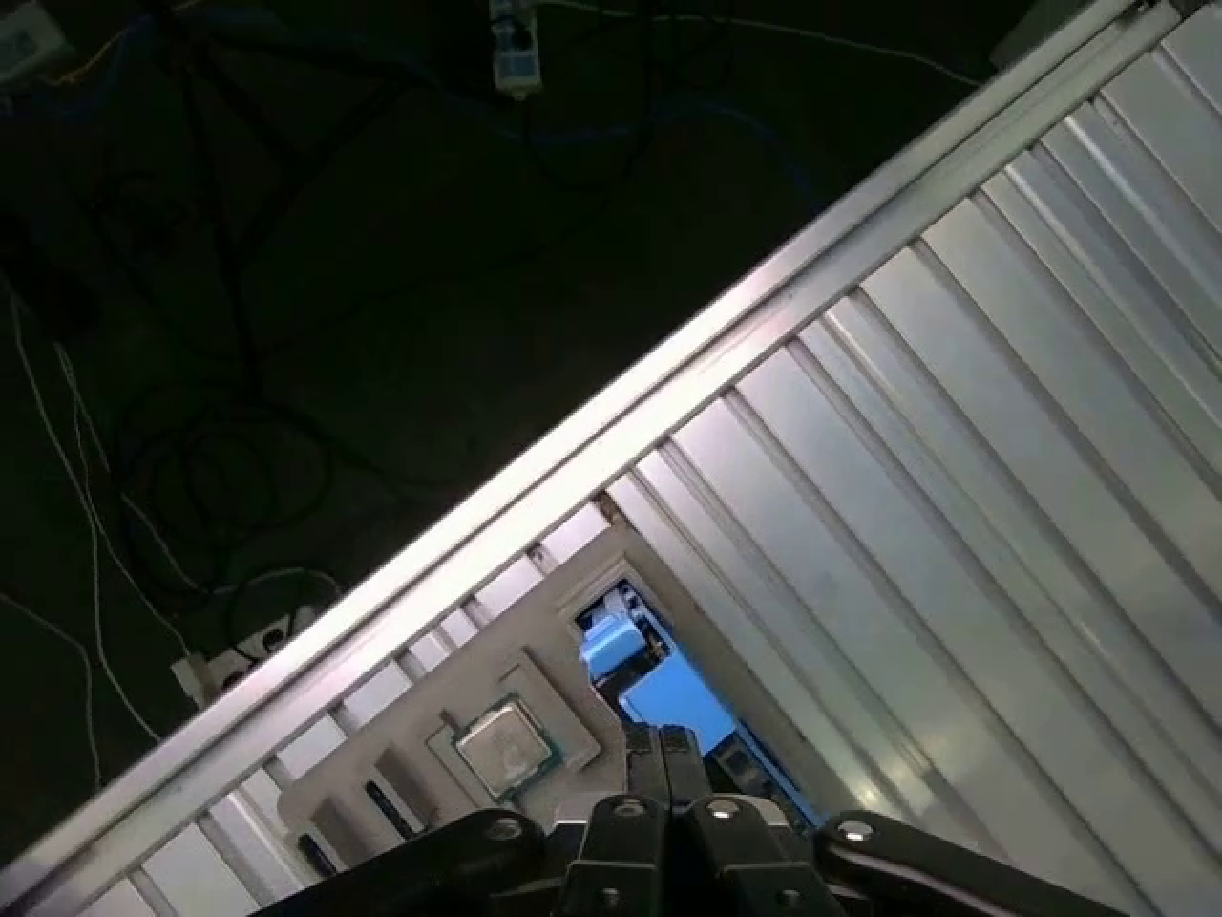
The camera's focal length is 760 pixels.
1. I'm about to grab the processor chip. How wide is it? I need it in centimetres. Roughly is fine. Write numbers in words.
three centimetres
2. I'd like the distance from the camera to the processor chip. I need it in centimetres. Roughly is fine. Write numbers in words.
thirty-three centimetres
